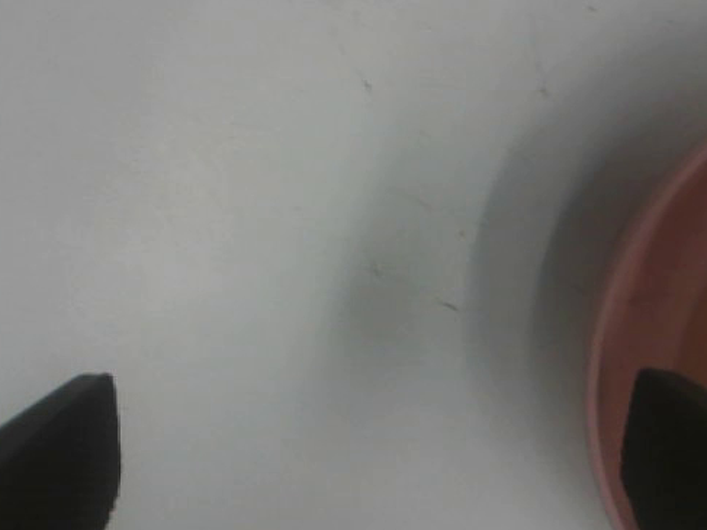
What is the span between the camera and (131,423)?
10.13 inches

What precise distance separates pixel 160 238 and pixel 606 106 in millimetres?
159

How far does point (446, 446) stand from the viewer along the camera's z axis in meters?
0.256

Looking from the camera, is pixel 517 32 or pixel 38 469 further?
pixel 517 32

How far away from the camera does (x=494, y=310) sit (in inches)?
9.88

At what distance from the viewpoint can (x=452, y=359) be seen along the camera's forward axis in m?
0.253

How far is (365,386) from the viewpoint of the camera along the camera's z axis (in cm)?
25.5

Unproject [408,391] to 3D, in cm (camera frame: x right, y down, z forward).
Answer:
(1.9, 4.4, 25.5)

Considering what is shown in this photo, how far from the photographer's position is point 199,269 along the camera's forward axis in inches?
9.89

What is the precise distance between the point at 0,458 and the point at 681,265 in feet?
0.710

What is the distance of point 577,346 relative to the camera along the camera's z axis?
9.90 inches

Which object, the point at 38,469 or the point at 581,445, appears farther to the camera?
the point at 581,445

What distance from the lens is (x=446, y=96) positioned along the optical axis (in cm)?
24.4

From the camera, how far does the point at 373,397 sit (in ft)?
0.836

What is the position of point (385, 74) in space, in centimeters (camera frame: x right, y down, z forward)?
(1.1, -6.5, 24.3)

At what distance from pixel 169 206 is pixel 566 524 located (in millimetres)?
177

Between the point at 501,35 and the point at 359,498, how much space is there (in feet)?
0.549

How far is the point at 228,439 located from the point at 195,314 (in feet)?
0.149

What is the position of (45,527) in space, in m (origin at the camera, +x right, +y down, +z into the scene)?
(-0.040, 0.034, 0.097)

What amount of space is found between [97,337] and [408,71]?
0.459 ft
